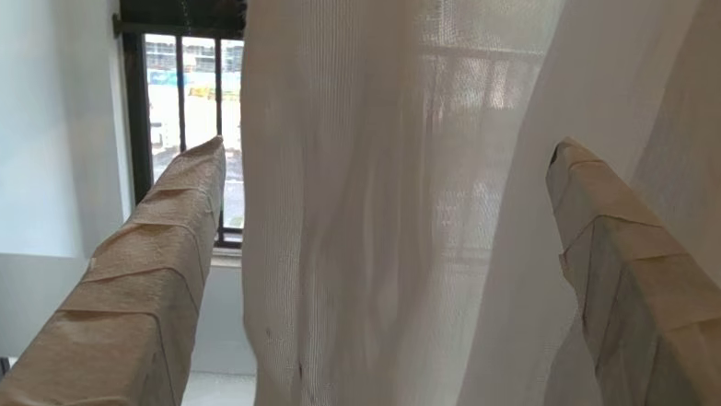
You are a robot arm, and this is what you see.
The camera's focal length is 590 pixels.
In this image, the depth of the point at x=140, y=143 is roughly 1.9 m.
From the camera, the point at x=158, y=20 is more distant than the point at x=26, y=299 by 1.4 m.
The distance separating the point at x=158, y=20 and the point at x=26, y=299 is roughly 1.6 m.
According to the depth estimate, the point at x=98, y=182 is 1.8 m from the camera.
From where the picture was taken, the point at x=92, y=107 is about 1.7 m away.
